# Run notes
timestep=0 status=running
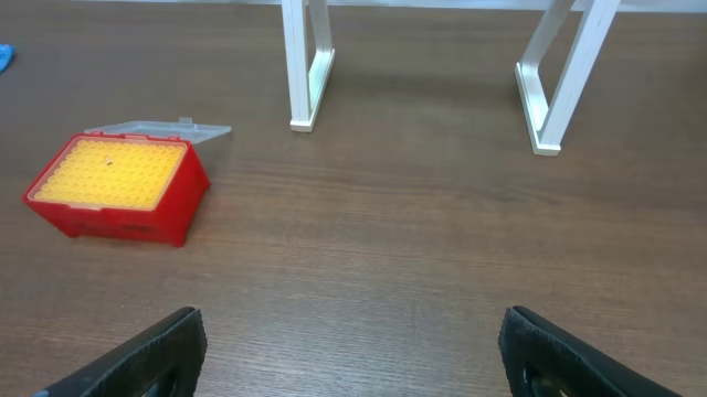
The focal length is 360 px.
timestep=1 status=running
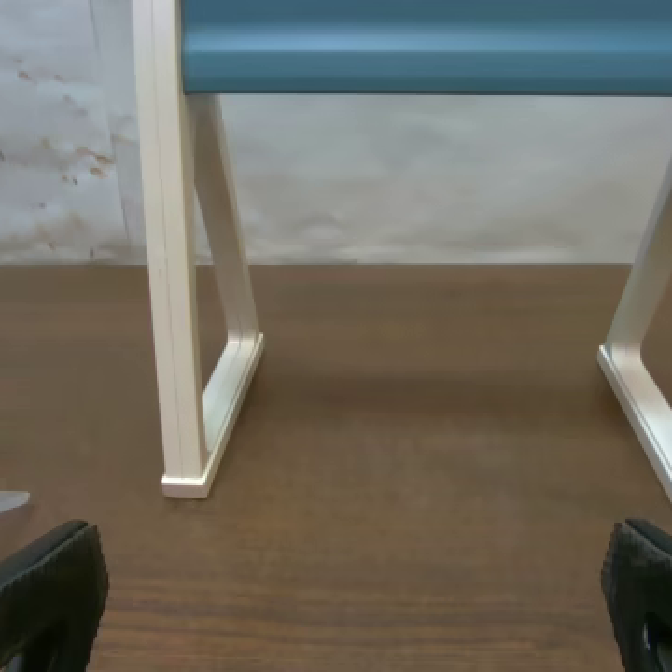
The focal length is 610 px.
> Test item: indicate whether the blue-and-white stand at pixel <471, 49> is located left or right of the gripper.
right
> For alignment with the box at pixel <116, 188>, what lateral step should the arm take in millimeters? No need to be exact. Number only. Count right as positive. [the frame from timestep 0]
-209
